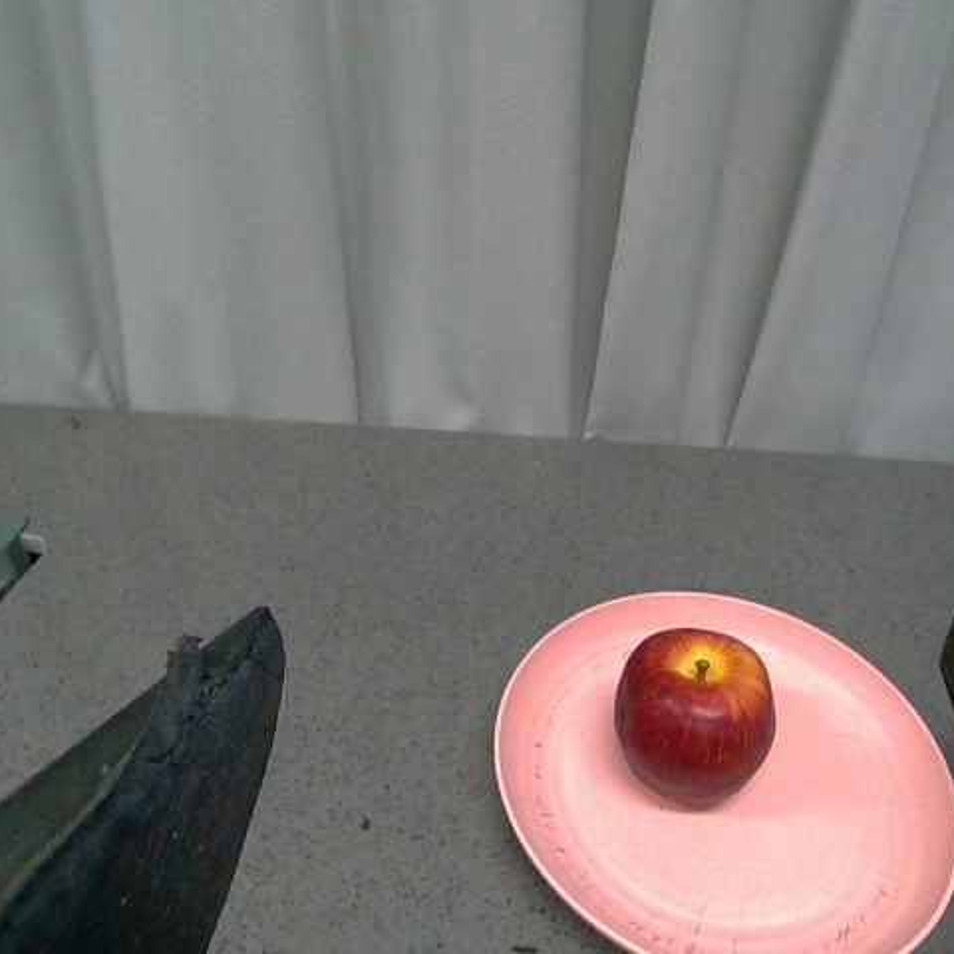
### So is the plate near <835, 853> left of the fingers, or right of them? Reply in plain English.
I'd say right.

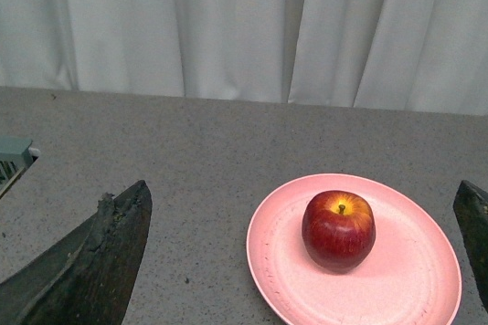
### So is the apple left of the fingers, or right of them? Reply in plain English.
I'd say right.

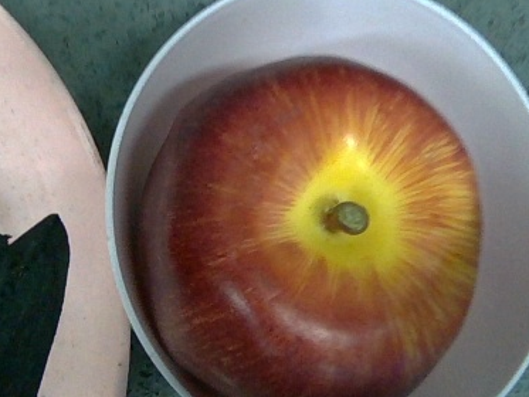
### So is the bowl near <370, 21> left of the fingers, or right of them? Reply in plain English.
I'd say right.

